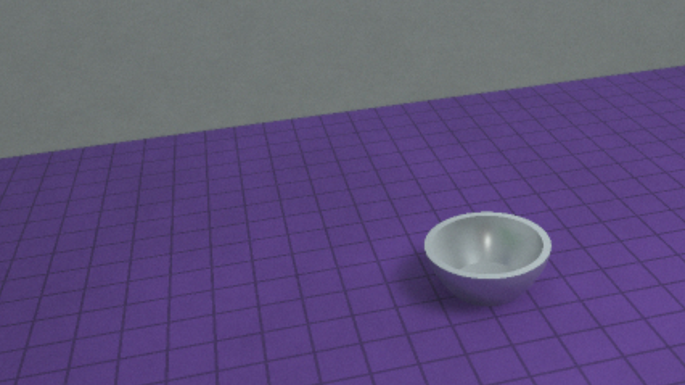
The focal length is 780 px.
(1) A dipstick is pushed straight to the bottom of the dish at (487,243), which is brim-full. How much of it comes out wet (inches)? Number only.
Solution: 0.7
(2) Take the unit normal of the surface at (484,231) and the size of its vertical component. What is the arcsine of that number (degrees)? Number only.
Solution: 22
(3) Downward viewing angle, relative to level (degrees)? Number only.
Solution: 28
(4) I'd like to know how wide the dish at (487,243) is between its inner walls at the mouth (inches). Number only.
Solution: 1.8
